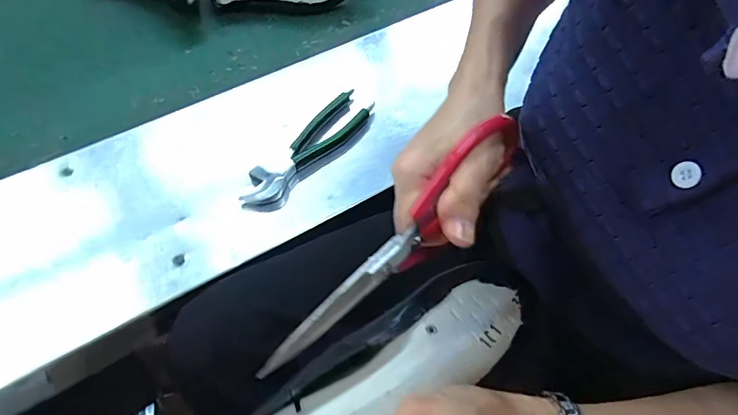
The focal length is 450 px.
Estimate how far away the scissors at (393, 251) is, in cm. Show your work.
Edge pixels: (500, 114), (270, 374)
Real size parallel to the image plane ≈ 20.6 cm
Apparent size = √((500 − 270)² + (374 − 114)²) = 347 px
Depth = focal length × real size / apparent size = 450 × 20.6 / 347 = 26.7 cm
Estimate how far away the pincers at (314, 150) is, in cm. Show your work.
Edge pixels: (252, 205), (373, 102)
Real size parallel to the image plane ≈ 18.3 cm
Apparent size = √((373 − 252)² + (205 − 102)²) = 159 px
Depth = focal length × real size / apparent size = 450 × 18.3 / 159 = 51.8 cm
